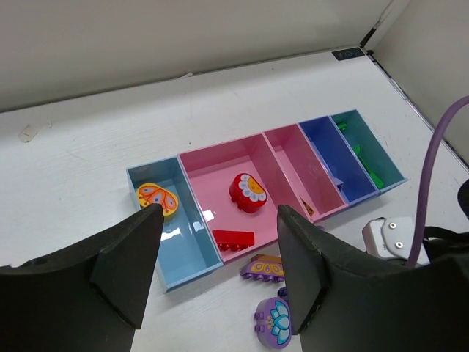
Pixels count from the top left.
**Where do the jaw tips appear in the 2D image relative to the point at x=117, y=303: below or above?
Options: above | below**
above

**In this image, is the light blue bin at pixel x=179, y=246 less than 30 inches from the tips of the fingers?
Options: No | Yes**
Yes

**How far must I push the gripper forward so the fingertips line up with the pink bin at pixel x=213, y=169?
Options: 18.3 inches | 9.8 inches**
9.8 inches

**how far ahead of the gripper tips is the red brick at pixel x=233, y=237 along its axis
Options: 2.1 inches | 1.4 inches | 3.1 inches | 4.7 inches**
4.7 inches

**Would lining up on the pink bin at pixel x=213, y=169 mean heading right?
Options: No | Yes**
No

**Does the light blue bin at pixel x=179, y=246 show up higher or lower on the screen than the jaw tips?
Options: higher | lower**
lower

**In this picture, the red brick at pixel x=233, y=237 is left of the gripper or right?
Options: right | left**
right

